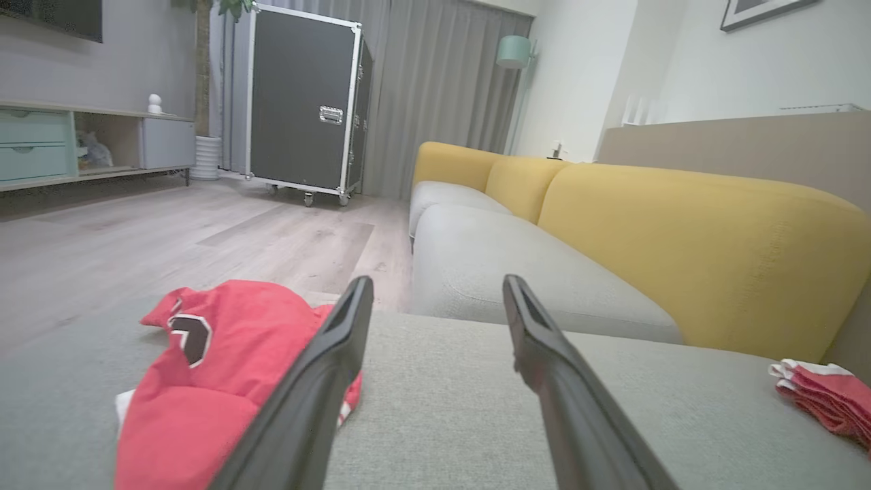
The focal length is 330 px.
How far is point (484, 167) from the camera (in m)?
2.76
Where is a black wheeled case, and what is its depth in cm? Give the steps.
Location: (306, 102)
Edges: (250, 102), (357, 113)
Size in pixels = √((357 - 250)² + (113 - 102)²) = 108 px
Real size ≈ 73.8 cm
Depth = focal length × real size / size in pixels = 330 × 73.8 / 108 = 225.5 cm
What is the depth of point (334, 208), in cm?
262.5
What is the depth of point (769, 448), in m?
0.30
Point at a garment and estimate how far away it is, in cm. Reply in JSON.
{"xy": [224, 354], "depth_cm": 25.0}
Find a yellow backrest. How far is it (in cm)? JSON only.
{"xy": [680, 246], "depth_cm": 82.7}
